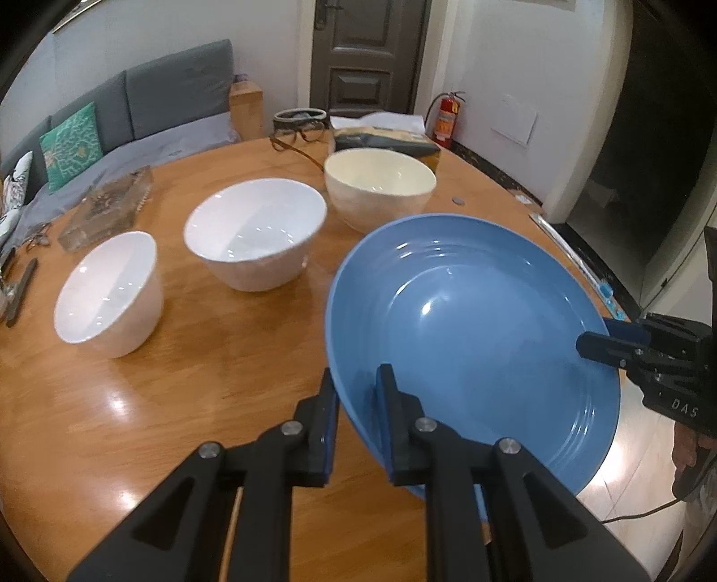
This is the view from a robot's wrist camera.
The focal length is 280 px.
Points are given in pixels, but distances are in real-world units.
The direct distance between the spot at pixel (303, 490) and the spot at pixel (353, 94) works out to 2.184 m.
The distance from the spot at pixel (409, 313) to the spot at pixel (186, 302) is 0.194 m.
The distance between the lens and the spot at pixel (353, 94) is 1.579 m.
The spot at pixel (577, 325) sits 0.159 m from the camera.
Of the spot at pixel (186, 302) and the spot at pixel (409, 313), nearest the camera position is the spot at pixel (409, 313).
